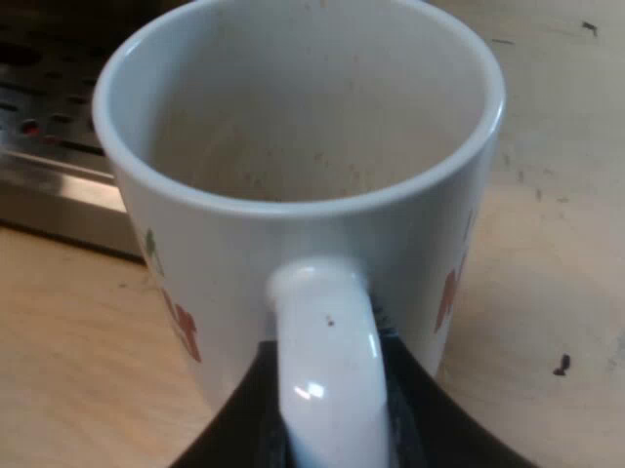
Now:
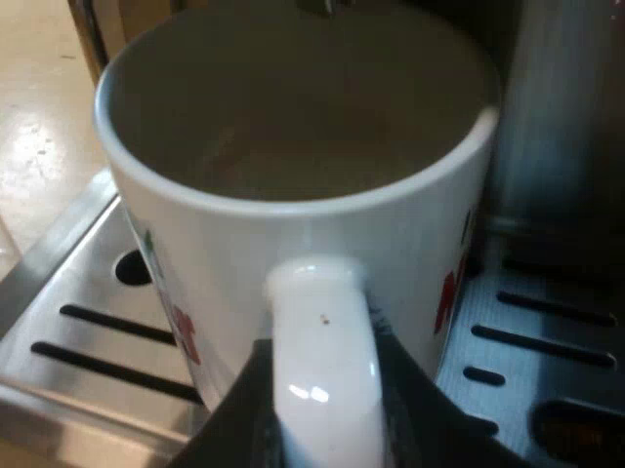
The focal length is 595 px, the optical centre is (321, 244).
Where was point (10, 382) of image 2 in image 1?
out of view
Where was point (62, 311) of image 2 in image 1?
out of view
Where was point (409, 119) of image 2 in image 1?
out of view
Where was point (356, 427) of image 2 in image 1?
moved
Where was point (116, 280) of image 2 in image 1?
out of view
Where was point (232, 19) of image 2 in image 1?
out of view
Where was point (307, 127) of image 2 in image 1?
out of view
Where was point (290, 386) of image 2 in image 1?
moved
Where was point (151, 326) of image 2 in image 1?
out of view
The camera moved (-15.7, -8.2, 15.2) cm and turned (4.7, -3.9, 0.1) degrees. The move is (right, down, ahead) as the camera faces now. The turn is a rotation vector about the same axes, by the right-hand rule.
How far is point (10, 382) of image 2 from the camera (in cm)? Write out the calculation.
Same point in image 1: out of view, so can't triangulate
Estimated depth ~ 18.7 cm
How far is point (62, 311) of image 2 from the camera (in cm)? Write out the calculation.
Same point in image 1: out of view, so can't triangulate
Estimated depth ~ 20.5 cm
